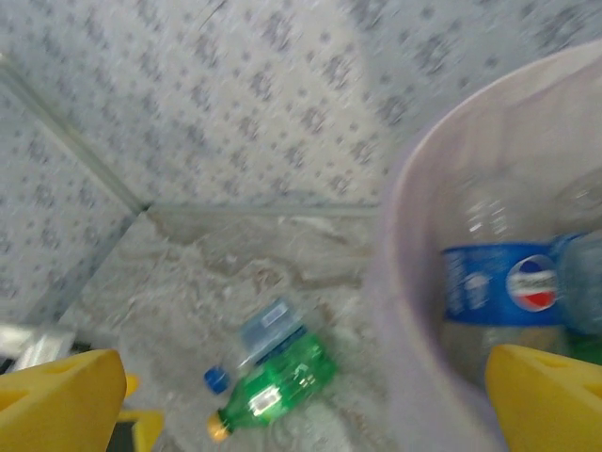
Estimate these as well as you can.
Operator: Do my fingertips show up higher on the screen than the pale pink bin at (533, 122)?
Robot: no
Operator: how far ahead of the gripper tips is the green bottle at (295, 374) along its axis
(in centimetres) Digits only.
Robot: 22.9
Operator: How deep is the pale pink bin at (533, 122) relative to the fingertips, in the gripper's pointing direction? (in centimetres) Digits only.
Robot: 18.4
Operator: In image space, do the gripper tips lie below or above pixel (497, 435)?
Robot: above
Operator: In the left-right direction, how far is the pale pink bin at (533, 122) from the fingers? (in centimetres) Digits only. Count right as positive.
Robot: +15.7
